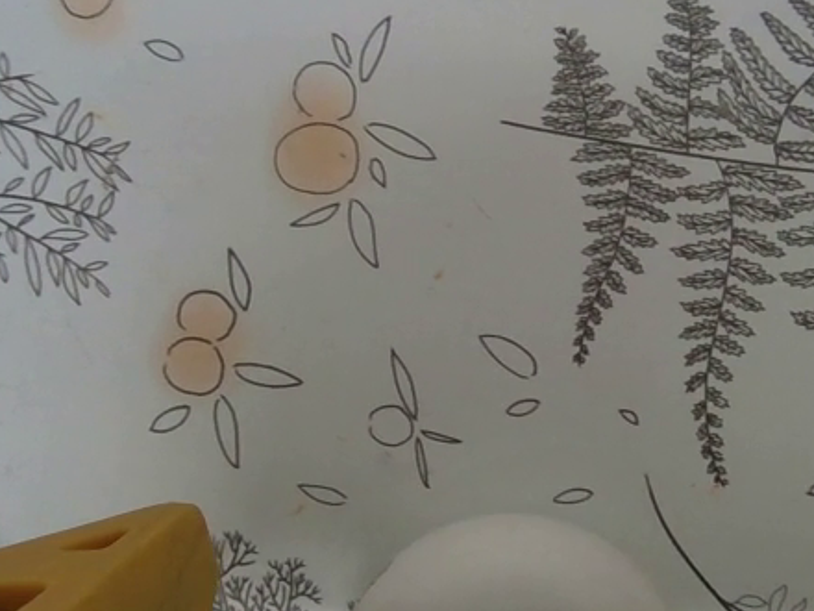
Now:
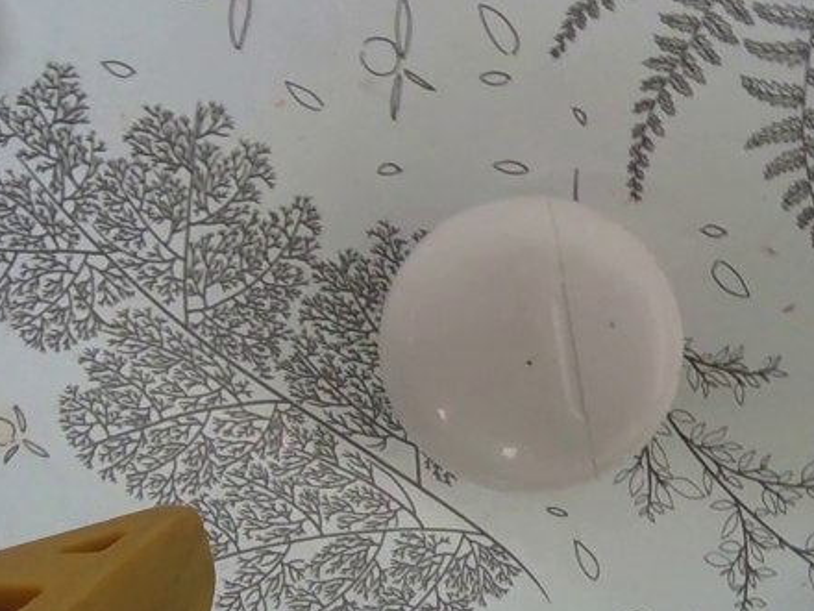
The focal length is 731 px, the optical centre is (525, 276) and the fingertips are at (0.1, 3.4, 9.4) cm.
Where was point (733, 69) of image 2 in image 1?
[780, 309]
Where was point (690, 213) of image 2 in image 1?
[789, 479]
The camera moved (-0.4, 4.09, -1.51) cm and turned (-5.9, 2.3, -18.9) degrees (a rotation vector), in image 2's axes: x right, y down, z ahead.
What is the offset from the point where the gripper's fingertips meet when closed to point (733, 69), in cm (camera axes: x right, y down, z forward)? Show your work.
Same point in image 1: (780, 309)
Lens distortion: small
Corrected for the turn = (780, 309) rotated by (5.9, -2.3, 18.9) degrees = (735, 310)
Parallax in y = 310 - 69 = 241 px
Pixels from centre = 310 - 276 = 34 px
Depth = (focal length × move down - pixels from centre × move ahead) / parallax = (731 × 4.09 - 34 × (-1.51)) / 241 = (2989.79 - (-51.34)) / 241 = 3041.13 / 241 = 12.6 cm
Right of the camera = (x - centre x) × depth / focal length = (733 - 525) × 12.6 / 731 = 3.6 cm
Down from the camera = (y - centre y) × depth / focal length = (69 - 276) × 12.6 / 731 = -3.6 cm
From the fingertips = (right, down, depth) - fingertips = (3.6, -3.6, 12.6) - (0.1, 3.4, 9.4) = (3.5, -7.0, 3.2) cm
Between the fingers? no
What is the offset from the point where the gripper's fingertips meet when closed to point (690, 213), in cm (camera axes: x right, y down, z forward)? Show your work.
Same point in image 1: (789, 479)
Lens distortion: small
Corrected for the turn = (789, 479) rotated by (5.9, -2.3, 18.9) degrees = (686, 466)
Parallax in y = 466 - 213 = 253 px
Pixels from centre = 466 - 276 = 190 px
Depth = (focal length × move down - pixels from centre × move ahead) / parallax = (731 × 4.09 - 190 × (-1.51)) / 253 = (2989.79 - (-286.9)) / 253 = 3276.69 / 253 = 13.0 cm
Right of the camera = (x - centre x) × depth / focal length = (690 - 525) × 13.0 / 731 = 2.9 cm
Down from the camera = (y - centre y) × depth / focal length = (213 - 276) × 13.0 / 731 = -1.1 cm
From the fingertips = (right, down, depth) - fingertips = (2.9, -1.1, 13.0) - (0.1, 3.4, 9.4) = (2.8, -4.5, 3.6) cm
Between the fingers? no
